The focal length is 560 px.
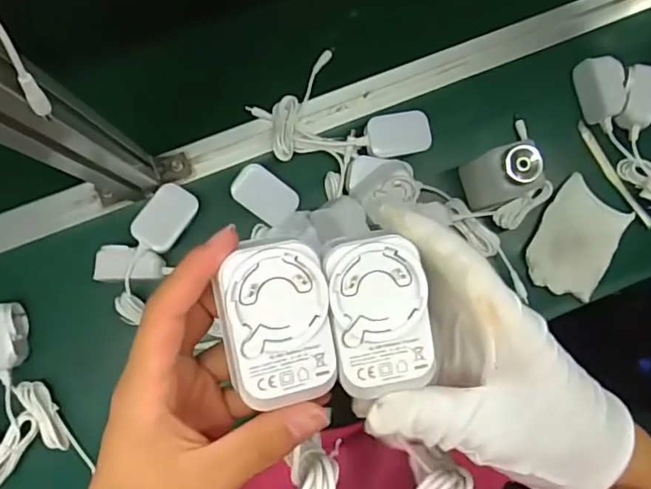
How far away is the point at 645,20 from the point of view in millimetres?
662

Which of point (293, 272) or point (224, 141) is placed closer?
point (293, 272)

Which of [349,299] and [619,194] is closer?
[349,299]

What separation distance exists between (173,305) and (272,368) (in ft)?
0.150

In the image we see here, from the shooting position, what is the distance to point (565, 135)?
2.114 ft

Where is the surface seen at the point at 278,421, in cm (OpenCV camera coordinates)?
(-1.9, 7.2, 22.7)

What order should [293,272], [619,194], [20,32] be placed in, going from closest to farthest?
[293,272], [20,32], [619,194]

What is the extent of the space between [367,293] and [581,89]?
539mm

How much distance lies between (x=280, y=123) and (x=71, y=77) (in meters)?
0.240

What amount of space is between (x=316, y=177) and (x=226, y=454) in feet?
1.432

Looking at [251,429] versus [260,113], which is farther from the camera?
[260,113]

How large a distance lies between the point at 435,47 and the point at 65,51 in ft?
1.372

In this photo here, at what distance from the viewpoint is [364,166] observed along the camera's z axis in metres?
0.598

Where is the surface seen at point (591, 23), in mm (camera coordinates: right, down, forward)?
(315, -262, 650)

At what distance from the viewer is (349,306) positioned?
0.732ft

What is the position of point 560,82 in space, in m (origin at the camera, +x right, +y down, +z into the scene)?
(0.277, -0.192, 0.649)

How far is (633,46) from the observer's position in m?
0.652

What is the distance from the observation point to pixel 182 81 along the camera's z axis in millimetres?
694

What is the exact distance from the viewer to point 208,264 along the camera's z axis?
21.8 centimetres

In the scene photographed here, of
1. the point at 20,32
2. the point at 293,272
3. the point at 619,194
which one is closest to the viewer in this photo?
the point at 293,272

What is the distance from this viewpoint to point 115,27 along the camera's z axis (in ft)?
2.084

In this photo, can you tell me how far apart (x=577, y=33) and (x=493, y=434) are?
0.578 m

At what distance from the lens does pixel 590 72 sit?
24.38 inches
